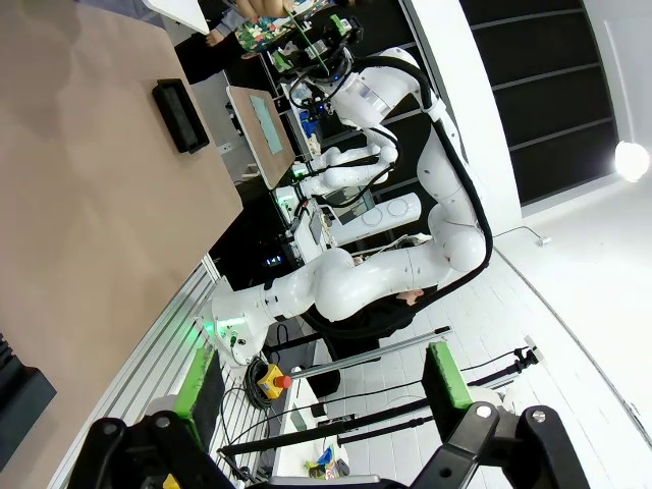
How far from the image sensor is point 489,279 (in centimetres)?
387.4

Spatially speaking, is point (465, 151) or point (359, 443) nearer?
point (359, 443)

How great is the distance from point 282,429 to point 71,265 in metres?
0.82

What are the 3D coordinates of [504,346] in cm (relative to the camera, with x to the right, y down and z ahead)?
(159.0, 85.5, 292.7)

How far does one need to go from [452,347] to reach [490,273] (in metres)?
1.22

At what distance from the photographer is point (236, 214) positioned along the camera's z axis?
3.208 ft

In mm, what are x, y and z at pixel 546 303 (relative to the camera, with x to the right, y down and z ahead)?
(2139, 510, 3101)

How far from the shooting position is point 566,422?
1.98 metres

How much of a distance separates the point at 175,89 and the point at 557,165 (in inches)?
211.44

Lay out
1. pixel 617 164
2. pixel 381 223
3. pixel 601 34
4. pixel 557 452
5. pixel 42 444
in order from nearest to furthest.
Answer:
1. pixel 557 452
2. pixel 42 444
3. pixel 381 223
4. pixel 617 164
5. pixel 601 34

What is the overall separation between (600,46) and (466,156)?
2997mm

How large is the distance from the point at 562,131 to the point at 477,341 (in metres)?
3.45

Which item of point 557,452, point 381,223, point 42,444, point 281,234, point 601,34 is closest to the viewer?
point 557,452

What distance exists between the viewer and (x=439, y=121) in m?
0.66

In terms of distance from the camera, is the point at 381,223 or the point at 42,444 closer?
the point at 42,444

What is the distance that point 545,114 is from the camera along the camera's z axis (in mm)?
4262

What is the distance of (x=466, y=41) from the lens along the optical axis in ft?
12.31

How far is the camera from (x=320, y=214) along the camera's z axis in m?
2.68

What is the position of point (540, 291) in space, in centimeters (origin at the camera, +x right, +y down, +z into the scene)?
(217.6, 42.0, 328.0)

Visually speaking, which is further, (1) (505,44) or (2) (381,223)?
(1) (505,44)

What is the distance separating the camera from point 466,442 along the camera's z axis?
0.09 metres

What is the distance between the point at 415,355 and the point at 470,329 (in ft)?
1.95

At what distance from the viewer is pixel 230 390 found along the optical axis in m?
0.89
